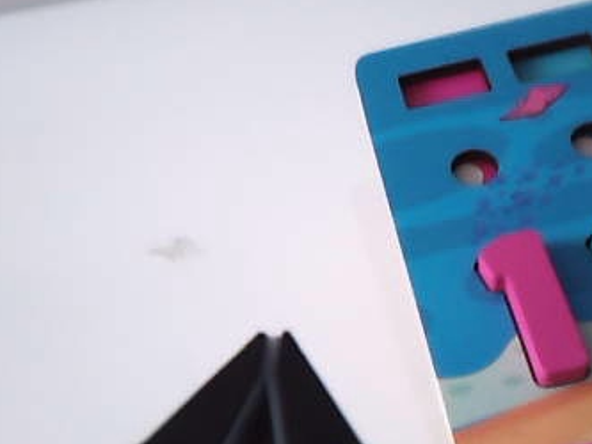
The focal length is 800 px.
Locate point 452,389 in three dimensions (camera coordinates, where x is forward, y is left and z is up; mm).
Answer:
(187, -37, -39)

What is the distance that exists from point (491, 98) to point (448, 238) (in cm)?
5.0

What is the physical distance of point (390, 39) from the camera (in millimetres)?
382

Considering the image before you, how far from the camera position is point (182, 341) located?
0.899 feet

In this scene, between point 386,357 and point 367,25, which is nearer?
point 386,357

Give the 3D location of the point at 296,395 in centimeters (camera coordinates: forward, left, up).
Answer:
(9.5, 0.0, -2.0)

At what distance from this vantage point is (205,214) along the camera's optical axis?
1.051 feet

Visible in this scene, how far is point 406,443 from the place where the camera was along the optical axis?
0.223m

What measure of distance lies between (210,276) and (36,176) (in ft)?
0.360

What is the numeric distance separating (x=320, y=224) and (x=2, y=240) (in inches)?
5.17

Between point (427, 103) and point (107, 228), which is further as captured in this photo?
point (107, 228)

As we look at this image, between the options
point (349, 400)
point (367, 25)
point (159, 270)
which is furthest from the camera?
point (367, 25)

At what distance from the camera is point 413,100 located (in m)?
0.245

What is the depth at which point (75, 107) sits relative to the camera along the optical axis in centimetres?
38.5

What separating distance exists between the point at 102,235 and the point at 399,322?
0.427 feet

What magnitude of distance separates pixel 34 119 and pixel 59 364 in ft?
0.492

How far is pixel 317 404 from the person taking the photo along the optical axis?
0.304 ft

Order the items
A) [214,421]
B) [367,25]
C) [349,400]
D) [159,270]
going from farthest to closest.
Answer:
[367,25], [159,270], [349,400], [214,421]

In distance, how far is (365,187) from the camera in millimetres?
315

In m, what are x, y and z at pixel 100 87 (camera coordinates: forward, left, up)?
(0.391, 0.094, 0.064)

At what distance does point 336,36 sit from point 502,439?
254mm

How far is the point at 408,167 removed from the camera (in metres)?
0.228

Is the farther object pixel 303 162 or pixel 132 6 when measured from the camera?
pixel 132 6
